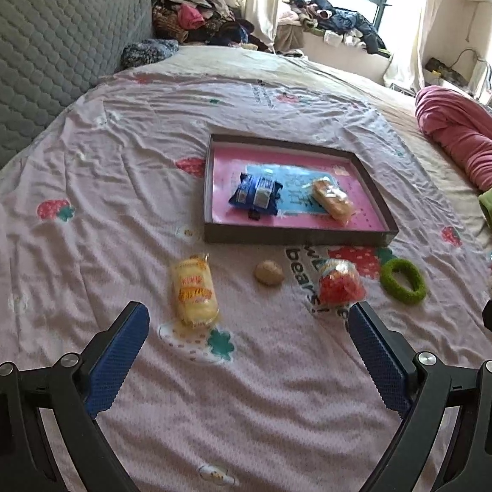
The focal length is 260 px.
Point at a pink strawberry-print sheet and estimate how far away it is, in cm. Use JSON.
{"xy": [94, 212], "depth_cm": 33.5}
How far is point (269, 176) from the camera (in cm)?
45.8
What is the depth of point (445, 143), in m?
0.77
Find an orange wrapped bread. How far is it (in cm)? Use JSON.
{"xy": [332, 199], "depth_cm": 40.1}
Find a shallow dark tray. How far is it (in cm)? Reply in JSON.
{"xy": [300, 236], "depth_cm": 35.9}
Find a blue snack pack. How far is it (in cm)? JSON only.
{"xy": [255, 194], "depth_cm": 38.0}
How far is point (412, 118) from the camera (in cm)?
98.3
